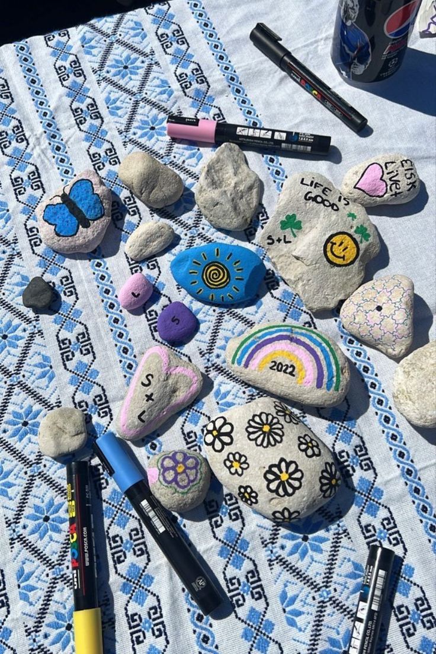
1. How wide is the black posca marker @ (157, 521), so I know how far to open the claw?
about 0.017 metres
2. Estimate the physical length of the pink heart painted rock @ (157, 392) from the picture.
about 0.072 metres
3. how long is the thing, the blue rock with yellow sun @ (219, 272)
about 0.069 metres
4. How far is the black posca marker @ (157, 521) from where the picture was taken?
about 0.633 metres
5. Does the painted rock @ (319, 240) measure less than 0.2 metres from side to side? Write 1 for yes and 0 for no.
1
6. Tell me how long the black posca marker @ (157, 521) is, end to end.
about 0.143 metres
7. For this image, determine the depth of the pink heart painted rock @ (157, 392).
about 0.652 metres
